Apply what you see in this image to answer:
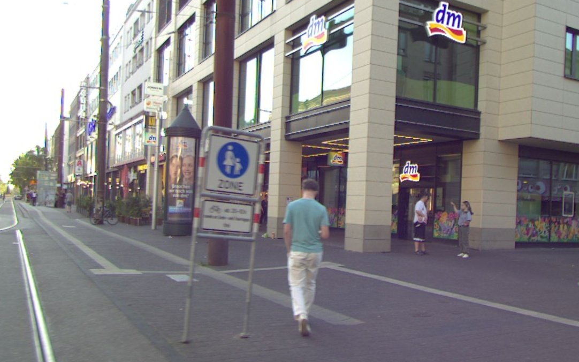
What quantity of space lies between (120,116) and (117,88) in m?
3.55

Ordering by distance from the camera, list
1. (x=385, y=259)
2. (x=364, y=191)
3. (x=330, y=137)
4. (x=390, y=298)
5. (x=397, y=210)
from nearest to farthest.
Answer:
(x=390, y=298), (x=385, y=259), (x=364, y=191), (x=330, y=137), (x=397, y=210)

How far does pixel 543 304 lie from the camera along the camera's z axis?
332 inches

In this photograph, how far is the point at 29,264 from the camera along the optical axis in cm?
1120

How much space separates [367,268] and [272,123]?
10.6 metres

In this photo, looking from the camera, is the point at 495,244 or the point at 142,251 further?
the point at 495,244

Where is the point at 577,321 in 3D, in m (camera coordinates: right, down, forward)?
(4.14, 1.93, 7.47)

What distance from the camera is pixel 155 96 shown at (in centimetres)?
3944

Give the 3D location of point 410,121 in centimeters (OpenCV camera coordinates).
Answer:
(392, -185, 1705)

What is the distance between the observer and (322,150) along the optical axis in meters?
26.0

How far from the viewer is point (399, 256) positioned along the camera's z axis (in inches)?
580

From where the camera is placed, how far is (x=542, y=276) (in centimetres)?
1259

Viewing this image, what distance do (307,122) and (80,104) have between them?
223 feet

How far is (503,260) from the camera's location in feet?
50.7

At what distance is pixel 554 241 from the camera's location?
20876 mm

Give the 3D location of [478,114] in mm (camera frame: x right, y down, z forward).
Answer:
(6625, -2228, 18483)

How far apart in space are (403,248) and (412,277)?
20.5 ft

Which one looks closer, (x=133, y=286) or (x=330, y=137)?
(x=133, y=286)

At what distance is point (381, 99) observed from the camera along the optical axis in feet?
53.2

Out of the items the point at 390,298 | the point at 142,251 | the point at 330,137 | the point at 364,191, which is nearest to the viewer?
the point at 390,298

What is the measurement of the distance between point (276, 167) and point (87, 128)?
60898mm

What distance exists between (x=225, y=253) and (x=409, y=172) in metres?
9.28

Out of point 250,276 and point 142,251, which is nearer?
point 250,276
